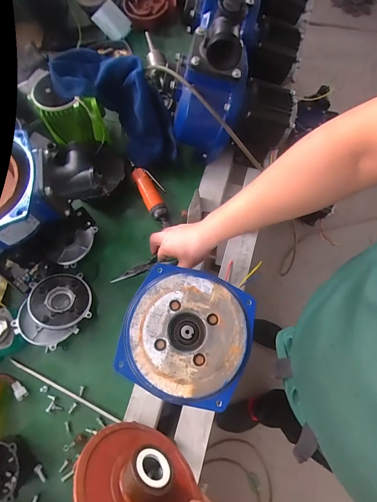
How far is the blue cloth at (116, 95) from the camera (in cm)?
65.9
